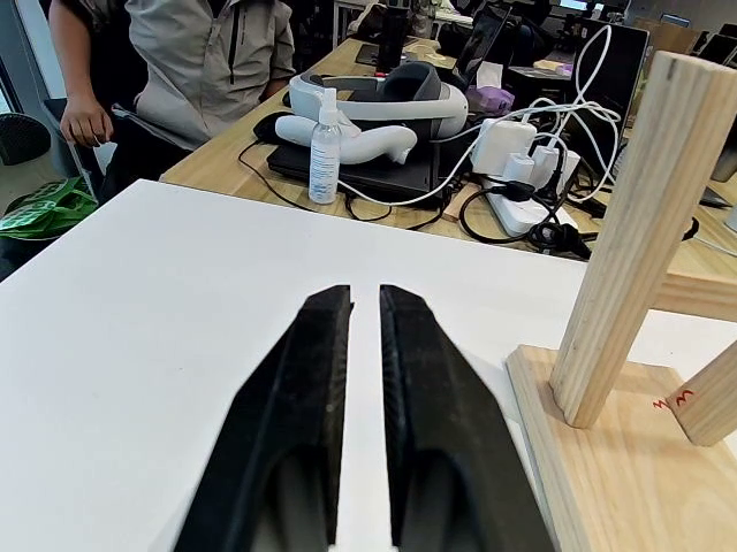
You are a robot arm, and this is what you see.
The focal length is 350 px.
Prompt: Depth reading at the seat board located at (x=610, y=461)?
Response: Approx. 22 centimeters

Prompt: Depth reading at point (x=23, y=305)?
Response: Approx. 28 centimeters

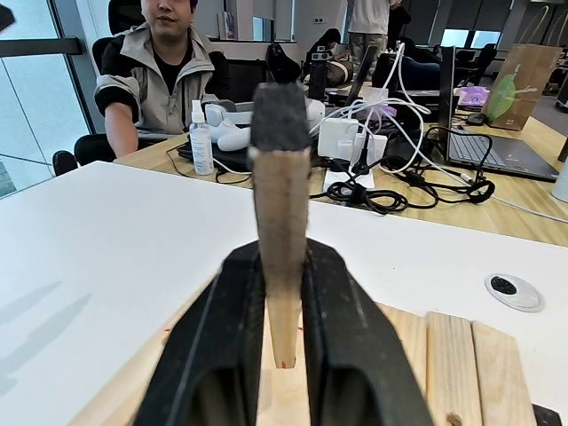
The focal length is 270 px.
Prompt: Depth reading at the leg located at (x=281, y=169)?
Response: Approx. 6 centimeters

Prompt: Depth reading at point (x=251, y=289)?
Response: Approx. 7 centimeters

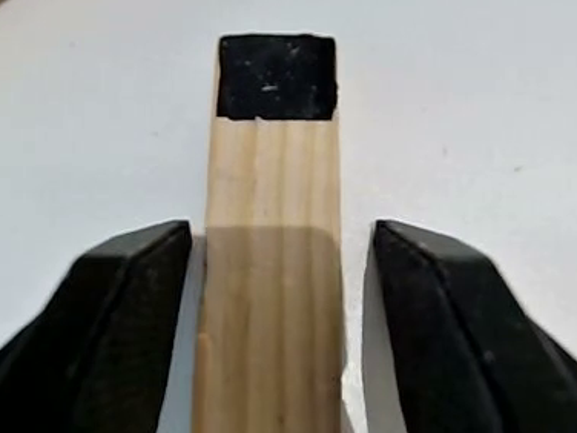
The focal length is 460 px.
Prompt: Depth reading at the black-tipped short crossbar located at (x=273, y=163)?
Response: Approx. 10 centimeters

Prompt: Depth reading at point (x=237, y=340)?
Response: Approx. 9 centimeters

